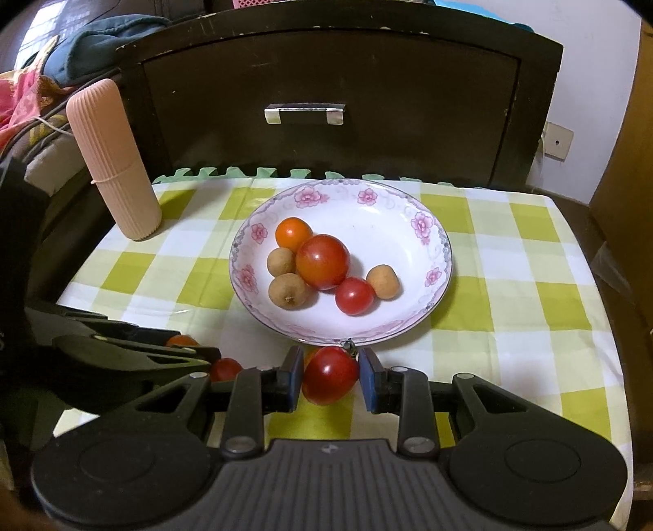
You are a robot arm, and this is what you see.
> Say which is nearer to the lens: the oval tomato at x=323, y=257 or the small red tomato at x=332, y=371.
the small red tomato
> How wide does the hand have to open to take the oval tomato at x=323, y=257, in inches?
1.6 in
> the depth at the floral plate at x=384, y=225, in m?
0.290 m
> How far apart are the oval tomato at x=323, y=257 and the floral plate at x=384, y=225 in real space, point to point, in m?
0.093 m
